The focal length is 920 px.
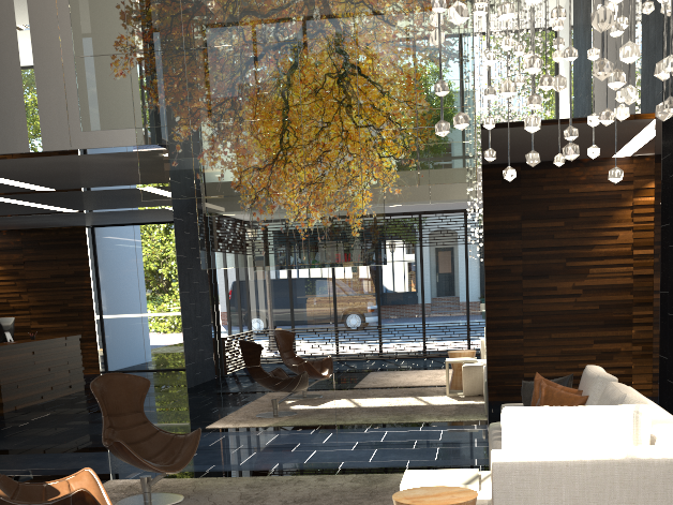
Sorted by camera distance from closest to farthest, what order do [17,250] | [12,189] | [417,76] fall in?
1. [417,76]
2. [12,189]
3. [17,250]

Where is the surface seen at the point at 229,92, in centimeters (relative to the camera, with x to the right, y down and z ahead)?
(-83, -121, 778)

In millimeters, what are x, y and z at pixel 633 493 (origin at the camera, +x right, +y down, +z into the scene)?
(1326, 1054, 3949)

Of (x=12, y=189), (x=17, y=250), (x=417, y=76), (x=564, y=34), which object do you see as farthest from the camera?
(x=17, y=250)

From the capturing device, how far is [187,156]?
7.82 m

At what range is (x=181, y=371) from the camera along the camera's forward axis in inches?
698

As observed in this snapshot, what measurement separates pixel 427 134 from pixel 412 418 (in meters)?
2.55

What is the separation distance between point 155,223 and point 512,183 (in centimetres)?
896

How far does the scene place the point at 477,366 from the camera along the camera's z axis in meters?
8.33

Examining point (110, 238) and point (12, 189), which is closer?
point (12, 189)

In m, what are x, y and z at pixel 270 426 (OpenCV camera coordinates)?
(-0.63, 1.61, 8.59)

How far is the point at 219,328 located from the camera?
8692 mm

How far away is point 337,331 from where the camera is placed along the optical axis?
336 inches

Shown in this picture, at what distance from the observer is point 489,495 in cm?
439

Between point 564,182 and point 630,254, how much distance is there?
3.77 ft

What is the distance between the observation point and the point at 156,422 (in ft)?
35.2

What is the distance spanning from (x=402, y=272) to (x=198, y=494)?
2.89 meters

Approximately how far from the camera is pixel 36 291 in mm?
18274

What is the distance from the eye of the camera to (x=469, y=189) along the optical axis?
330 inches

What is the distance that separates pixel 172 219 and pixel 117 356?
3029 mm

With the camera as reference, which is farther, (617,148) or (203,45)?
(617,148)

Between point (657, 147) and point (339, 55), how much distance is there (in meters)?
2.93

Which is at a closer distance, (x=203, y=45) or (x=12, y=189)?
(x=203, y=45)
